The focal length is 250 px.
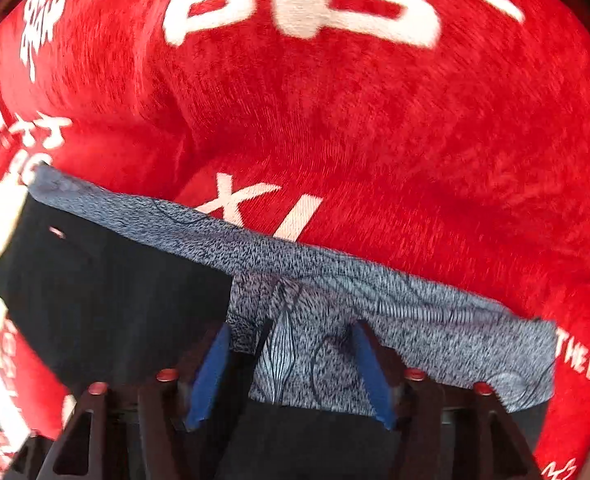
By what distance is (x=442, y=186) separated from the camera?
0.136 meters

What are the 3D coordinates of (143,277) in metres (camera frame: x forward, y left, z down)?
(0.155, 0.108, 0.025)

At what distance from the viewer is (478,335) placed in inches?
3.99

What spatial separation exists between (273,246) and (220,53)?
0.117 meters

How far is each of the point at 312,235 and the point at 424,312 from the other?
90 mm

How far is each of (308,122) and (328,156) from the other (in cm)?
2.9

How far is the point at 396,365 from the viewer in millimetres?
72

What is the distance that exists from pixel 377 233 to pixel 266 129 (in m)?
0.102

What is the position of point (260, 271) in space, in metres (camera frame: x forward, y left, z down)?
(0.137, 0.019, 0.017)

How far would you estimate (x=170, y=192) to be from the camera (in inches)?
8.41

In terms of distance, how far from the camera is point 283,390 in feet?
0.336

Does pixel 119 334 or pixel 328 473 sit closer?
pixel 328 473

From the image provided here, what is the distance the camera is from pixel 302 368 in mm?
103

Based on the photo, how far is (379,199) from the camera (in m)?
0.169

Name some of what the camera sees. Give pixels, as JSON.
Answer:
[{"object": "pants", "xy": [104, 294]}, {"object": "red plush blanket", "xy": [378, 126]}]

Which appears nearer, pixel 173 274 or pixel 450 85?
pixel 450 85

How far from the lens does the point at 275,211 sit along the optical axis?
183 mm

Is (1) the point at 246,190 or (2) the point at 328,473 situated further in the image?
(1) the point at 246,190
